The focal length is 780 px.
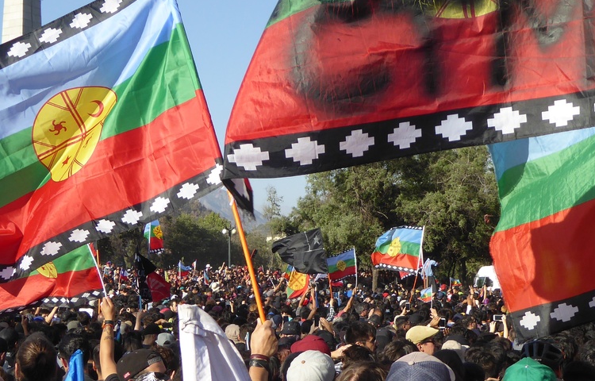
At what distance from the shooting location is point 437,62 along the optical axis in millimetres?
4795

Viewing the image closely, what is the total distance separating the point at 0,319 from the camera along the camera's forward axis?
12.7 m

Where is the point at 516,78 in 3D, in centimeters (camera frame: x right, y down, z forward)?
(132, -68, 470)

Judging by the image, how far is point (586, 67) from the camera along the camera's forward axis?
4.55 metres

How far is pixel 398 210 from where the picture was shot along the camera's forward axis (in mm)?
44920

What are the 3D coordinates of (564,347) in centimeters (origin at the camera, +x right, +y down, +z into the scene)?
(262, 154, 759)

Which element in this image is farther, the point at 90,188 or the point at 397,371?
the point at 90,188

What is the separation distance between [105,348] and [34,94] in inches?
98.9

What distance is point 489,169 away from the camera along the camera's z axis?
45862mm

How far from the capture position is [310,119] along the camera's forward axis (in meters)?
4.78

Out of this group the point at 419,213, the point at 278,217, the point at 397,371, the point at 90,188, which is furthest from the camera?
the point at 278,217

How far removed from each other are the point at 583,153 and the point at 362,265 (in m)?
40.9

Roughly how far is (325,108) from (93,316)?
12.1 metres

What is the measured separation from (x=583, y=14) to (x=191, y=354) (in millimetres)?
3402

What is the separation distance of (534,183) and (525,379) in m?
3.02

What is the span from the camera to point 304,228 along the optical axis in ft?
160

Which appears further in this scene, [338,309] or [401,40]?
[338,309]

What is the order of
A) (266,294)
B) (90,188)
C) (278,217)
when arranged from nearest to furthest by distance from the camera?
(90,188) → (266,294) → (278,217)

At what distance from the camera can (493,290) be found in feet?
108

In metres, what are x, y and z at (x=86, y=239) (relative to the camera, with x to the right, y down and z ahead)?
(-1.86, 0.43, 6.89)

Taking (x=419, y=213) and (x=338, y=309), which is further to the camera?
(x=419, y=213)

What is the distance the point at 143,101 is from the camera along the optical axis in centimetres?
722

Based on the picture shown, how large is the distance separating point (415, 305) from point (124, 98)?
1445 cm
